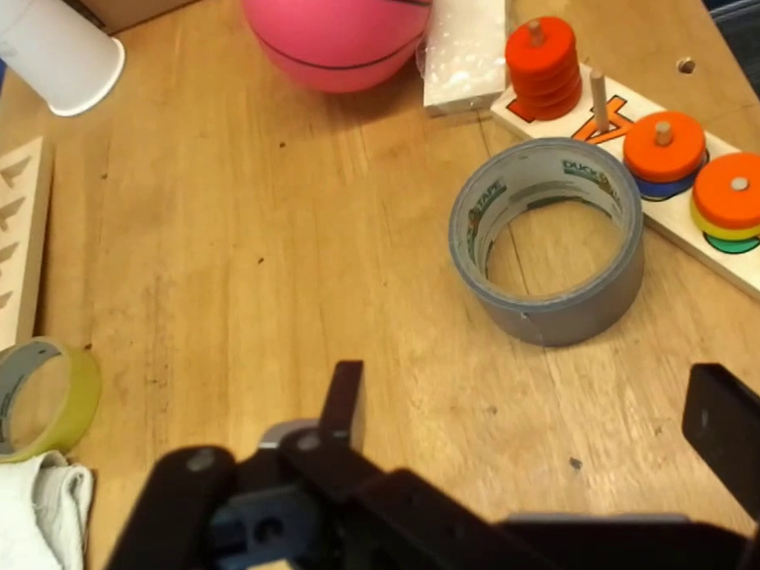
Input: Which way could the yellow tape roll located at 83,403 slide in the image and risk hitting the grey duct tape roll located at 575,316, left or right?
Output: right
Input: Sliding the grey duct tape roll located at 575,316 straight sideways out of the frame, which way is the shorter trip, left or right?
Output: right
Input: Rebuilding this photo as paper cutout layers, should the grey duct tape roll located at 575,316 be placed in front of the yellow tape roll located at 83,403?
Output: yes
Input: Someone says the grey duct tape roll located at 575,316 is farther from the camera than the yellow tape roll located at 83,403. Are they right?
Output: no
Input: Suppose the arm on whichever side of the frame is closer handles the yellow tape roll located at 83,403. Is that the left-side arm?
Output: yes
Input: Scanning this photo from top to bottom, which do you reach first, the yellow tape roll located at 83,403 or the grey duct tape roll located at 575,316?
Output: the grey duct tape roll
